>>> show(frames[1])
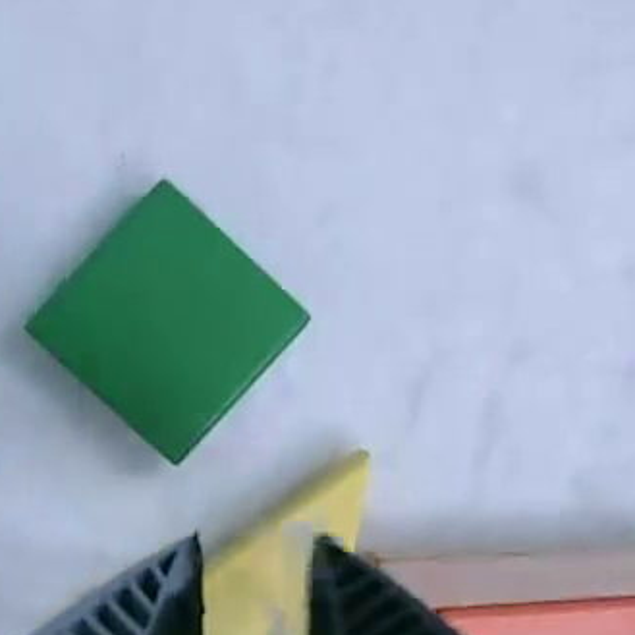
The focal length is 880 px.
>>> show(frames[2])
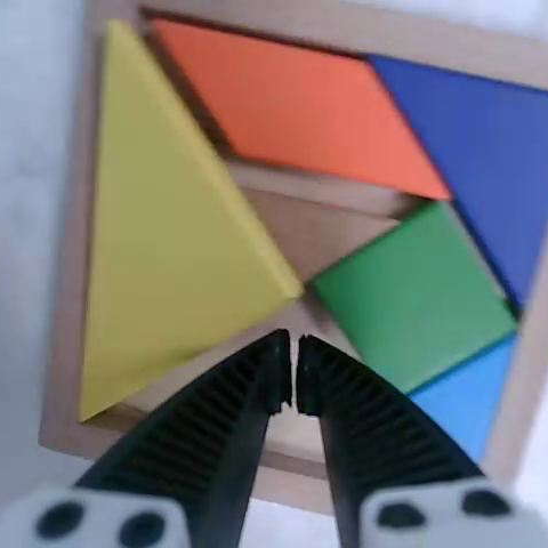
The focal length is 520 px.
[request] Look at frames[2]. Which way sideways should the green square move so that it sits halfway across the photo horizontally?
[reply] left
